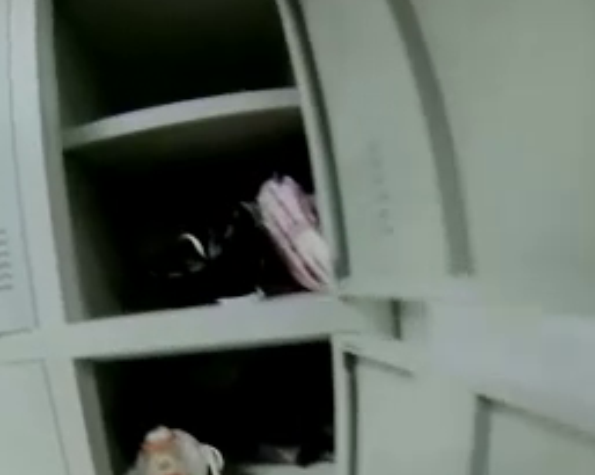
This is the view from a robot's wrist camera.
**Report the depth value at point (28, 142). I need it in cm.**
27.2cm

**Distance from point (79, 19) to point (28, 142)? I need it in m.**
0.232m

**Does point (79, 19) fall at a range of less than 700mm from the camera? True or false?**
true

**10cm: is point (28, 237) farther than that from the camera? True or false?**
true

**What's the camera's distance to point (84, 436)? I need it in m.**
0.250m

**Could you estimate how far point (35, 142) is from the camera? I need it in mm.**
272mm

